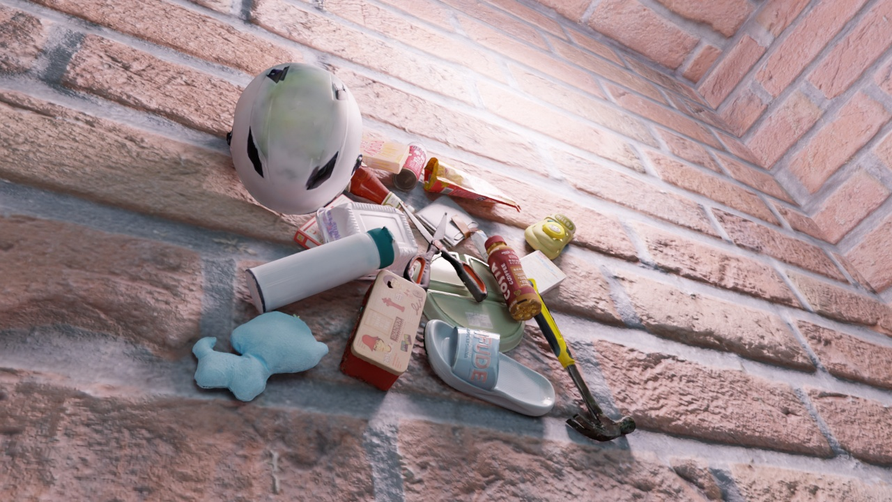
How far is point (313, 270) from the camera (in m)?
0.90
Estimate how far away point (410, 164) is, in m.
1.32
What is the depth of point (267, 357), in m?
0.81
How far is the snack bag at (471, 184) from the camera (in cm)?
137.9
